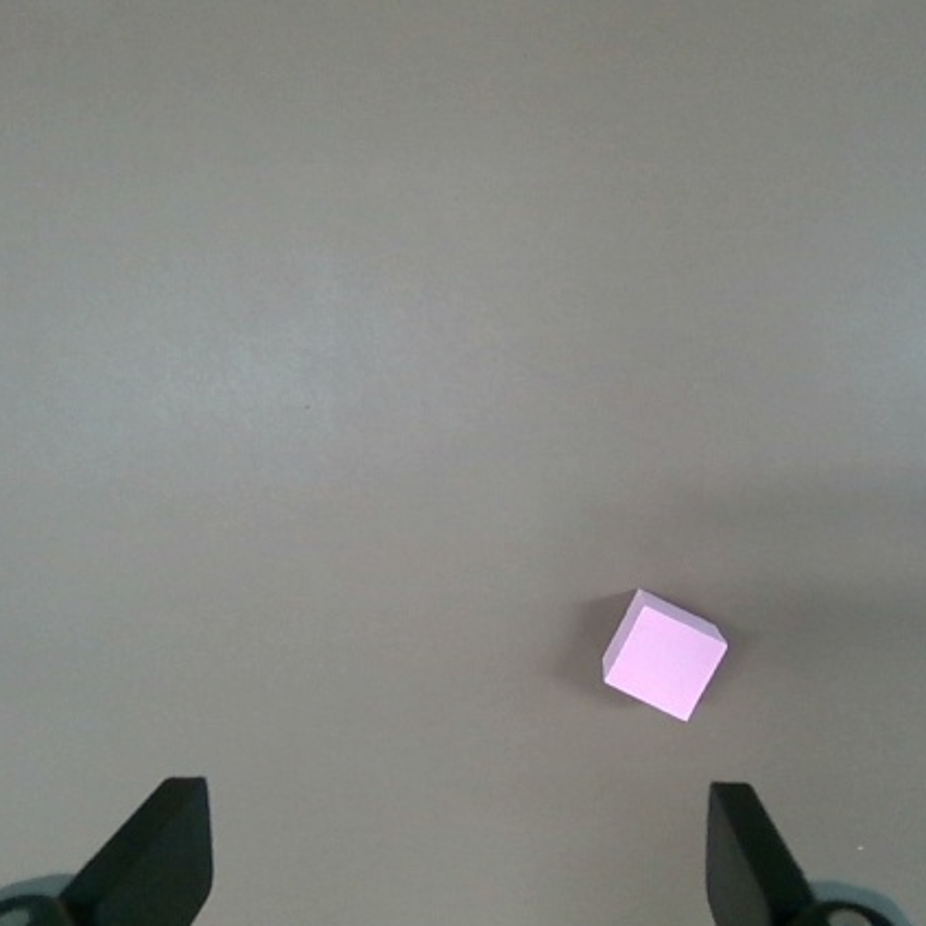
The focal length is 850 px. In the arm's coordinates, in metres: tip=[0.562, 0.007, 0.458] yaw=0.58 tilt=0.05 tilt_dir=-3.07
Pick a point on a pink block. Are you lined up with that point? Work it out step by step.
Pink block: pixel (662, 660)
Where the gripper would land: (525, 555)
Error right in the image: about 0.093 m
Error up in the image: about -0.066 m
Image right, in the arm's axes = (cos(yaw), sin(yaw)) = (cos(0.58), sin(0.58)) = (0.836, 0.548)
Image up, in the arm's axes = (-sin(yaw), cos(yaw)) = (-0.548, 0.836)
Move = error right * image right + error up * image up = 0.093 * (0.836, 0.548) + (-0.066) * (-0.548, 0.836) = (0.114, -0.004) m
New position = tip + move = (0.562, 0.007) + (0.114, -0.004) = (0.676, 0.003) m
Distance to move = sqrt(0.114^2 + (-0.004)^2) = 0.114 m
Lined up (within 0.02 m)? 0.114 >= 0.02, so no
